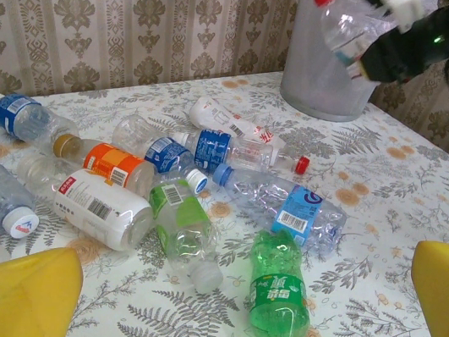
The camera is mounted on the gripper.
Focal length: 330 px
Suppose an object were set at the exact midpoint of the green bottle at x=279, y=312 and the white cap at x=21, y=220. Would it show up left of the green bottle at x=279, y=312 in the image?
yes
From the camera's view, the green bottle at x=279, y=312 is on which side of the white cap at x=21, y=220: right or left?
right
